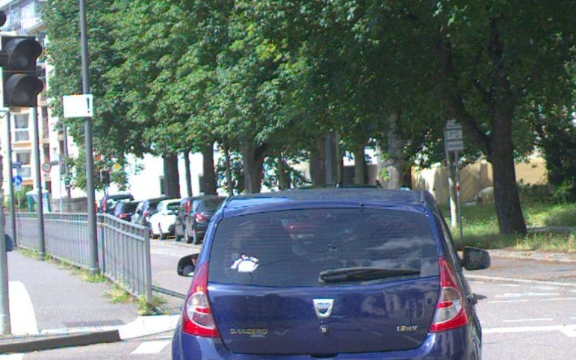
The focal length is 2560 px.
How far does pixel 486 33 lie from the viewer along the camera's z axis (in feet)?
161

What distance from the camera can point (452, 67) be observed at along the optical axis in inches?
2230

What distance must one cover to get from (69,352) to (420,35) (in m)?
33.3

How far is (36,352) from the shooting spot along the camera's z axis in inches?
921

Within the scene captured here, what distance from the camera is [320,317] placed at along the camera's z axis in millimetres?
13479

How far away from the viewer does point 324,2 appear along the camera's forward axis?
2006 inches

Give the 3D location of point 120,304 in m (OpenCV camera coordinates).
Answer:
(-1.99, 1.47, 30.45)

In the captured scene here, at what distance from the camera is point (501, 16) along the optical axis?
49.7m

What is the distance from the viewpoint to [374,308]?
44.2 ft

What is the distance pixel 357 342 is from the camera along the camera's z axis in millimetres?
13493

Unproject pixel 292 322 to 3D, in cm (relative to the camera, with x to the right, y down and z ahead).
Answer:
(2, 75, 1351)

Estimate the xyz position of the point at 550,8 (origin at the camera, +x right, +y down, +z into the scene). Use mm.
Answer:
(4968, -3228, 48491)

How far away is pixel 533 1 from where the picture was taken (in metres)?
50.4
